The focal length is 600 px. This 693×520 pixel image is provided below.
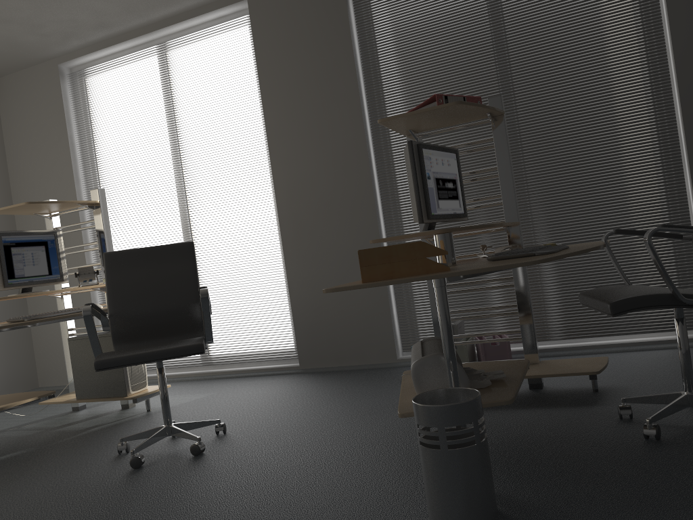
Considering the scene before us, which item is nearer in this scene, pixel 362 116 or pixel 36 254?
pixel 36 254

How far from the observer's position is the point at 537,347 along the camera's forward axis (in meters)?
3.17

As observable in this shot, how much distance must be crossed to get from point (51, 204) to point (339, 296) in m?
2.07

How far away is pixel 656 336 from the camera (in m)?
3.83

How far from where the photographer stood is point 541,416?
2.69m

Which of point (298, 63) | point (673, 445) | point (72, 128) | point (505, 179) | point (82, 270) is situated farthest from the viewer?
point (72, 128)

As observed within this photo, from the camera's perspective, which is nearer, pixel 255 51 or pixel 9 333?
pixel 255 51

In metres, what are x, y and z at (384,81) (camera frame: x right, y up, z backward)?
(0.27, 1.29, -4.35)

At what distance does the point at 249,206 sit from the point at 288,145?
68 cm

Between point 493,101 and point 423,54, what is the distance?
1242 millimetres

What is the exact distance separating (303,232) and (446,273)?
2716mm

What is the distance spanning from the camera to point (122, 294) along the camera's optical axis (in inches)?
126

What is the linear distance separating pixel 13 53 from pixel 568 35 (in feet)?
14.8

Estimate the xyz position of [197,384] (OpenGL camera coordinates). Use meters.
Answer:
(-1.18, -0.99, -4.78)

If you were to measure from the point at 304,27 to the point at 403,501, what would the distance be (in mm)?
3593

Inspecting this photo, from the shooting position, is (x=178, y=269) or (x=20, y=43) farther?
(x=20, y=43)

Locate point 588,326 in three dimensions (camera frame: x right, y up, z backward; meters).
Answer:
(1.58, -0.43, -3.93)

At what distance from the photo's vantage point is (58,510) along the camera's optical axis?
2.38 m

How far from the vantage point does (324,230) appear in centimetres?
451

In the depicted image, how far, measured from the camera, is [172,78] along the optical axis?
518 cm

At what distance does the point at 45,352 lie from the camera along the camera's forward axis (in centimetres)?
566

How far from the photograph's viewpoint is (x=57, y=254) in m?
4.11

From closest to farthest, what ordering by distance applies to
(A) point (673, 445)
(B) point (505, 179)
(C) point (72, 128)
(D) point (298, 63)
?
(A) point (673, 445), (B) point (505, 179), (D) point (298, 63), (C) point (72, 128)
